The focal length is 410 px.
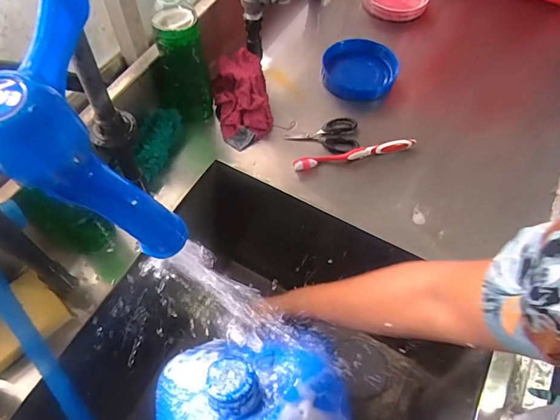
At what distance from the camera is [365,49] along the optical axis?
69.7 cm

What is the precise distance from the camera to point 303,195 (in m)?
0.573

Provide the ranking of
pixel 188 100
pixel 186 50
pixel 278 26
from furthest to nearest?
1. pixel 278 26
2. pixel 188 100
3. pixel 186 50

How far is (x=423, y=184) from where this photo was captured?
60.0 centimetres

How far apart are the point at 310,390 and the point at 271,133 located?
16.11 inches

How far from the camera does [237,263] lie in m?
0.871

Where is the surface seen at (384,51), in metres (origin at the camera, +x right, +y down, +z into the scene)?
(0.173, -0.264, 0.694)

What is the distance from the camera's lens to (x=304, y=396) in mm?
312

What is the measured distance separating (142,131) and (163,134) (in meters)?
0.032

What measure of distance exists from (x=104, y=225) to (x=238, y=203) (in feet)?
0.887

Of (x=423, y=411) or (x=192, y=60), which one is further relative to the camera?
(x=423, y=411)

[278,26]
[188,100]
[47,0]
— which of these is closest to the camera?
[47,0]

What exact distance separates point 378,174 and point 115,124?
36.3 cm

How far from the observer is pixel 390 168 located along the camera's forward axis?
60.4cm

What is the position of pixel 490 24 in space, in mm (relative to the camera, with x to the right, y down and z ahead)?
(381, -338, 770)

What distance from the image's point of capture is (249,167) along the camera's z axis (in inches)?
23.60

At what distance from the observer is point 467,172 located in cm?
61.5

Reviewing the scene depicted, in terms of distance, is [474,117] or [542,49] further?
[542,49]

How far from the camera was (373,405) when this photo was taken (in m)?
0.758

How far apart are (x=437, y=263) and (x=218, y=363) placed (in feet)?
0.875

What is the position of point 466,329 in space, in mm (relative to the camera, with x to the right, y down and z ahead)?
(177, 115, 404)

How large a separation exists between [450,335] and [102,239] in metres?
0.426

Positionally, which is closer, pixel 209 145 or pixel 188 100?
pixel 188 100
